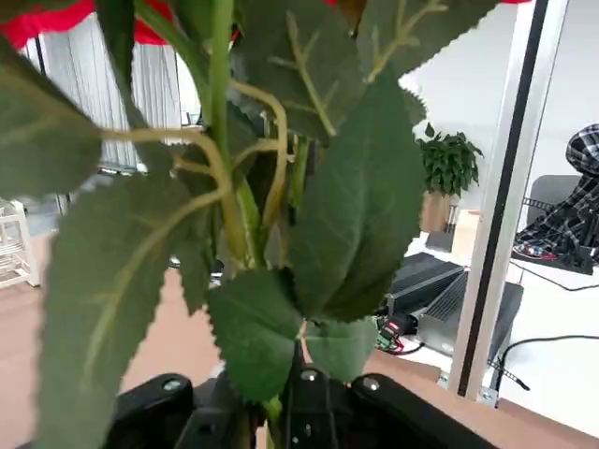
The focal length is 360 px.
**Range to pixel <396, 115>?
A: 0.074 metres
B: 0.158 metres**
A

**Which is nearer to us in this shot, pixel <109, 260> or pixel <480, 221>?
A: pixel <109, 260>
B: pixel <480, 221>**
A

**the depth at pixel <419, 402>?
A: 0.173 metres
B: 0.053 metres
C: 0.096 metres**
C

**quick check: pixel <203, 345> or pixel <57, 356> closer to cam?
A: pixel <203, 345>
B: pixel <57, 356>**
B

